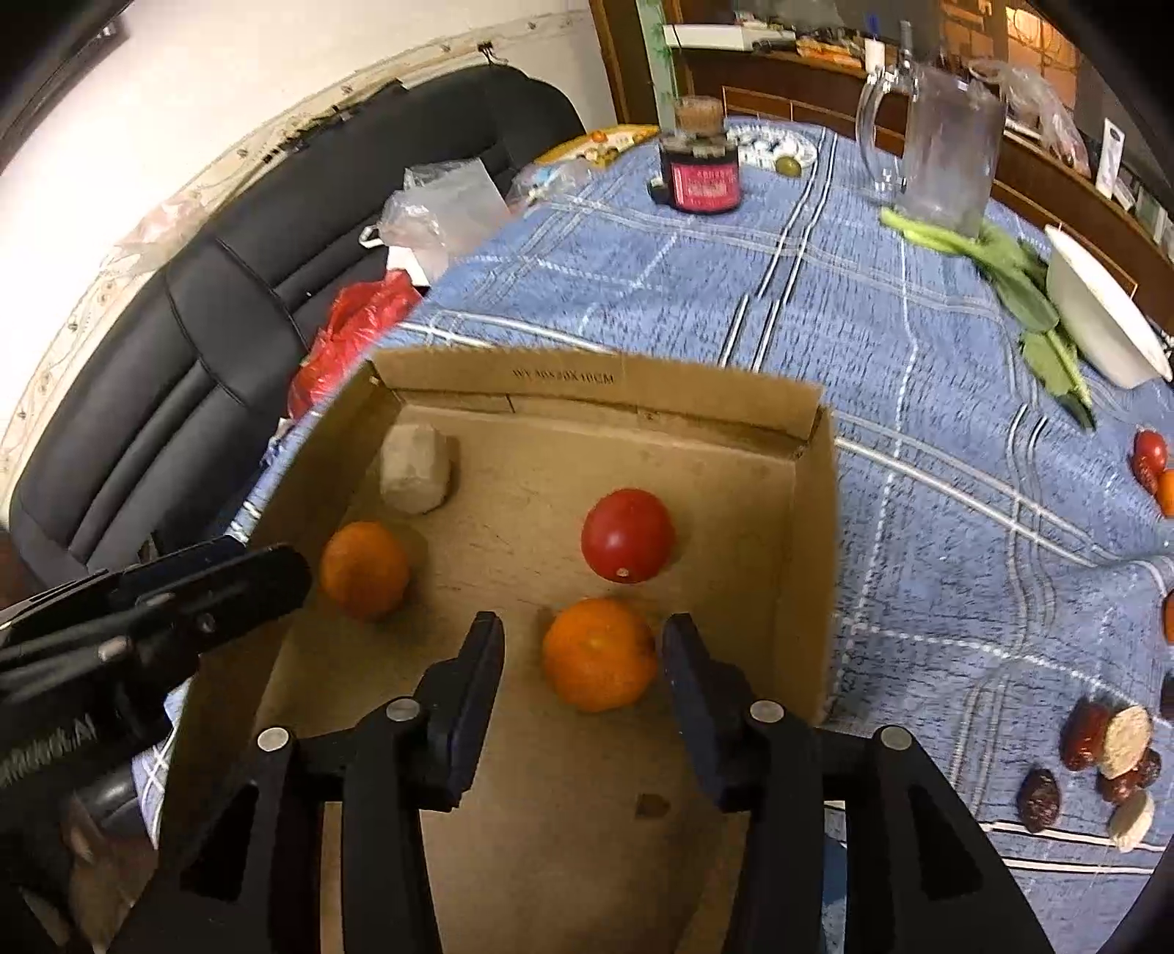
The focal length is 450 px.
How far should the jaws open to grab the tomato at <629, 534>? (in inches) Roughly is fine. approximately 1 inch
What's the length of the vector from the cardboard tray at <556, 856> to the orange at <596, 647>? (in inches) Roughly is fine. approximately 3 inches
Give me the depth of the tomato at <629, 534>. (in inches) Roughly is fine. approximately 5 inches
